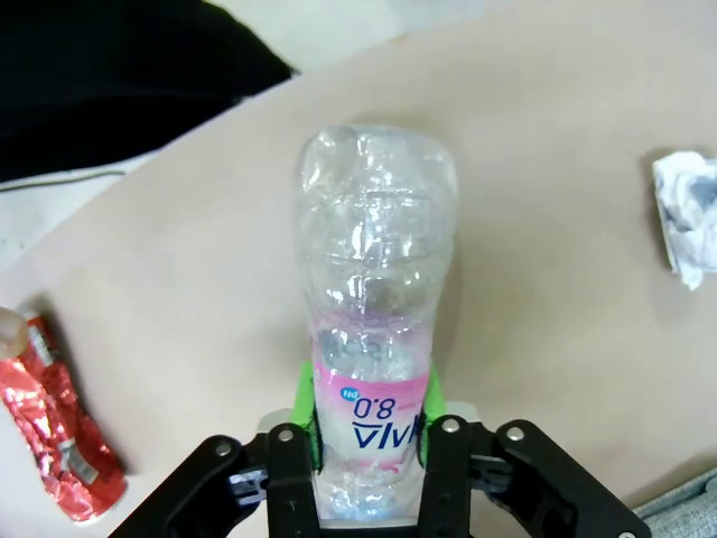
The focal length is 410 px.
The bottle seen at <376, 247> nearer to the lens than pixel <348, 81>? Yes
Pixel <641, 299> vs pixel <29, 198>: is the first one farther from the camera? No
Checking: how far is the white paper ball seen at <687, 220> from the bottle seen at <376, 247>? A rough figure will do. Approx. 12 cm
